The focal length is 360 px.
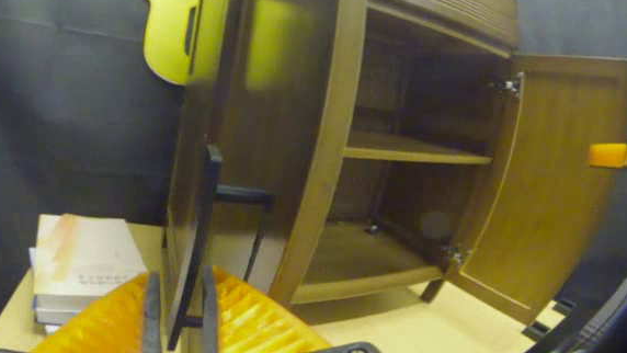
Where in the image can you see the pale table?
(430, 341)

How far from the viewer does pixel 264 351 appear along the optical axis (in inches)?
3.79

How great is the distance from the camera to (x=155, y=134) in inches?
29.07

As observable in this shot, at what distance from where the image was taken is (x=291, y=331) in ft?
0.36

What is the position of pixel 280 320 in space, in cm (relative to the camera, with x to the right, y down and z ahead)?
(-0.7, 5.8, 11.7)

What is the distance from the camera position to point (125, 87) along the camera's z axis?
26.21 inches

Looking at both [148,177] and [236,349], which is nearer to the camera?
[236,349]

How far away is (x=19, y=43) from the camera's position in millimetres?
490

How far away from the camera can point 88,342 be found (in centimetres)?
8.0

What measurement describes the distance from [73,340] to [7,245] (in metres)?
0.87

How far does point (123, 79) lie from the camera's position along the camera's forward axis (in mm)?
657

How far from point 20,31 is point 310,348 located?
0.82 meters

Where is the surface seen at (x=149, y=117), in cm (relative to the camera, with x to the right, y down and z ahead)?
(-36.9, -14.7, 71.9)

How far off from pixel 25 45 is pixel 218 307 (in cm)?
76.9

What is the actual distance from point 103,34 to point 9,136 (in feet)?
1.14

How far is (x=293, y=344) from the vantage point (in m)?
0.10

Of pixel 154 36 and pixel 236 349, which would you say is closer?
pixel 236 349
